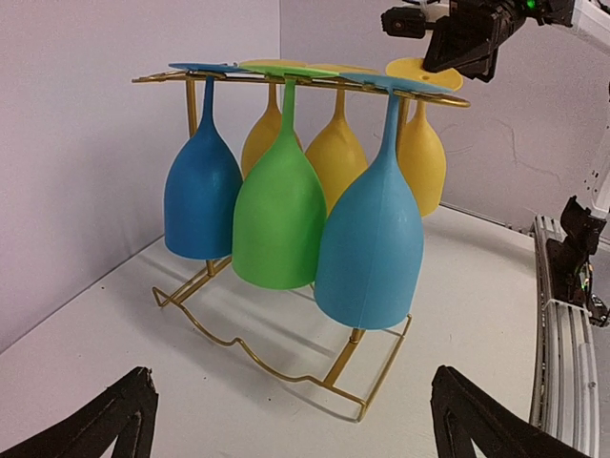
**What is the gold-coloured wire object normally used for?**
Holding stemmed glasses.

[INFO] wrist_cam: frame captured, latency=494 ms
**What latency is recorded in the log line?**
The recorded latency is 494 ms.

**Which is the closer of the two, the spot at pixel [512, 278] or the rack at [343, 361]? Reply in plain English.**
Going with the rack at [343, 361].

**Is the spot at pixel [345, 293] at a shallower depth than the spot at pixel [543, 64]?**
Yes.

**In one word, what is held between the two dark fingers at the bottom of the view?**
Nothing.

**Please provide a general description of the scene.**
Blue, green and yellow stemmed goblets hang upside down from a gold-coloured wire frame on a white surface. Two dark gripper fingers are visible at the bottom of the view, and parts of other robotic equipment appear on the right. A pale wall forms the background.

